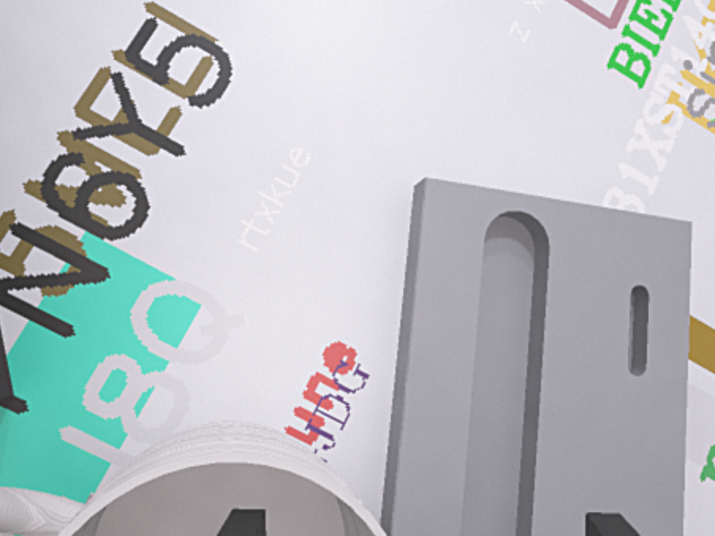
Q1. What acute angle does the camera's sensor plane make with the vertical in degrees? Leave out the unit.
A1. 77

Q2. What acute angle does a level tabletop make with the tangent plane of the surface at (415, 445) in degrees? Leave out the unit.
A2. 0

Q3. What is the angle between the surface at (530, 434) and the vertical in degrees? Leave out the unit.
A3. 3

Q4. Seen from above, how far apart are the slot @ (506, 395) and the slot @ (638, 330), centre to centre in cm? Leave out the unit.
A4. 5

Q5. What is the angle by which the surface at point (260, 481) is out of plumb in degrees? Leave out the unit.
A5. 90

